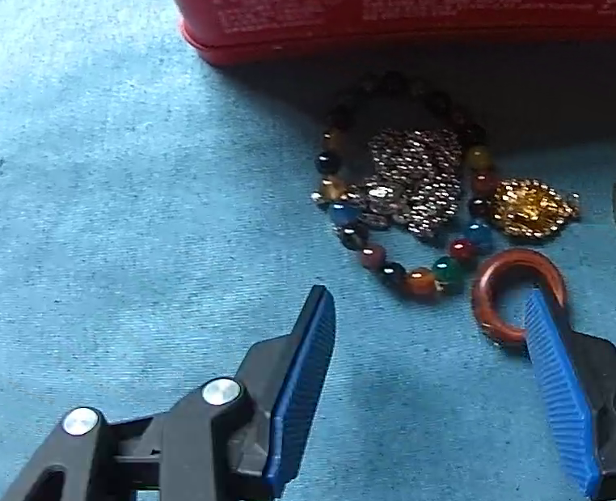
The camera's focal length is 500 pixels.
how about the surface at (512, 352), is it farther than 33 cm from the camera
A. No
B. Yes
A
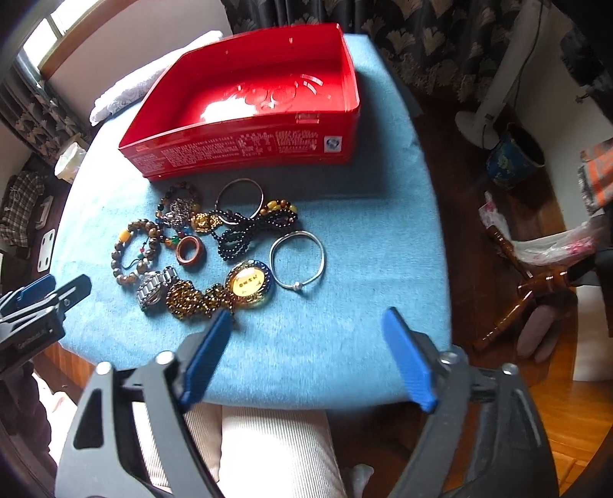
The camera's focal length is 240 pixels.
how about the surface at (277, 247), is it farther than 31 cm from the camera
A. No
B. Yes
A
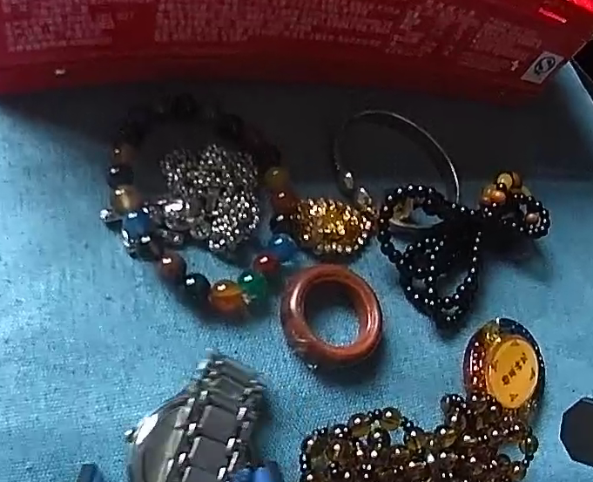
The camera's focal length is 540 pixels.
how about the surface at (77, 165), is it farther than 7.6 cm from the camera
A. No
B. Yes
B
